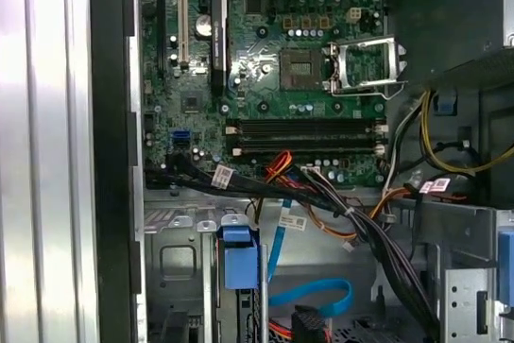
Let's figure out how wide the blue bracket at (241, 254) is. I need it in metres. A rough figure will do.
0.02 metres.
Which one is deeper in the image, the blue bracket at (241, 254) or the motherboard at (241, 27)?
The motherboard.
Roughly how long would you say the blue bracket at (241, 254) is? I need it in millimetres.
40 millimetres.
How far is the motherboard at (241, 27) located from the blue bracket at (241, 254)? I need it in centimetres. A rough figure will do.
24 centimetres.
